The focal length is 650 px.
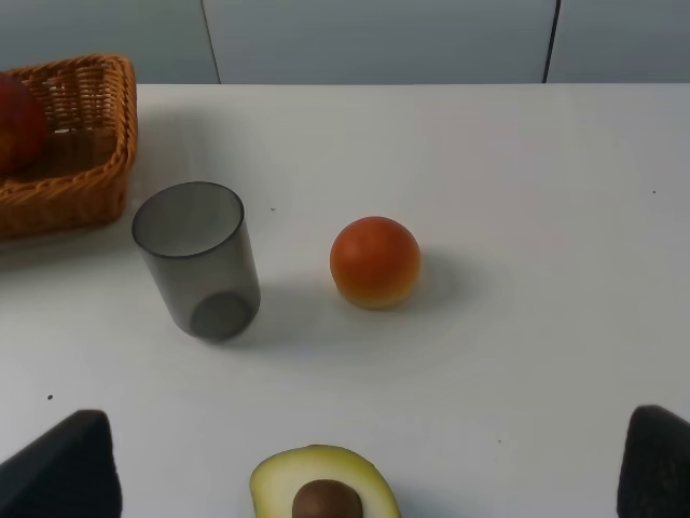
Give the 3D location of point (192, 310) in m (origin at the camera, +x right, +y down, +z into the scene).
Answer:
(-0.099, 0.032, 0.420)

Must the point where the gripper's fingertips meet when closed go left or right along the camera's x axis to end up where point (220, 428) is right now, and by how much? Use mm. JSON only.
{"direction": "left", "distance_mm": 81}

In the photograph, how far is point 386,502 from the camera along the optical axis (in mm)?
326

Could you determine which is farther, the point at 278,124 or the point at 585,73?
the point at 585,73

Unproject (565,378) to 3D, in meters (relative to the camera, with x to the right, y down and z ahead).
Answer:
(0.139, 0.075, 0.423)

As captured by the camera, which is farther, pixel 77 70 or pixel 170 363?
pixel 77 70

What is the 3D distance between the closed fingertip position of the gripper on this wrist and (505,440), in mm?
302

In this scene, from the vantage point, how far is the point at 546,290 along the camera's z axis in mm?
472

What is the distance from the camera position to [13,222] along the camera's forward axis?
19.67 inches

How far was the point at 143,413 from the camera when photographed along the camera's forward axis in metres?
0.416

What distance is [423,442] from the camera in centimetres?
39.7

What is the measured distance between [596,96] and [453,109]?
13.6cm

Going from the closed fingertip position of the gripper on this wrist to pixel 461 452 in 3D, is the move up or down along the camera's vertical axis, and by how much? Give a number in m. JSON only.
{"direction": "down", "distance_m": 0.084}

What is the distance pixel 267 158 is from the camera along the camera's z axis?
1.912 feet

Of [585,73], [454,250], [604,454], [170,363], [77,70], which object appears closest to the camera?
[604,454]

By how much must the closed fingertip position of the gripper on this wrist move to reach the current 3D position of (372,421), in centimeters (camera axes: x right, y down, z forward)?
(1.3, 7.0, 28.8)

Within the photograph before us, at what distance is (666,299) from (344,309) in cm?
22.5

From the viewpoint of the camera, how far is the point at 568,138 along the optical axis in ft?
1.919

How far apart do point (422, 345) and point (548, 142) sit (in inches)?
9.75

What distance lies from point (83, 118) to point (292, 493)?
1.417 ft

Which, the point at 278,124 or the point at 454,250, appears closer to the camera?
the point at 454,250

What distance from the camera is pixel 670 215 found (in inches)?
20.38

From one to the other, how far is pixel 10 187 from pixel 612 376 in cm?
43.3

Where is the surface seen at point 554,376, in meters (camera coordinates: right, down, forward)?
(0.133, 0.074, 0.425)

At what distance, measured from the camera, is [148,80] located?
0.911m

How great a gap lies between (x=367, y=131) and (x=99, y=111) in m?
0.248

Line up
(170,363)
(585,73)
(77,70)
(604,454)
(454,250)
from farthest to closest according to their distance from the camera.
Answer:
(585,73), (77,70), (454,250), (170,363), (604,454)
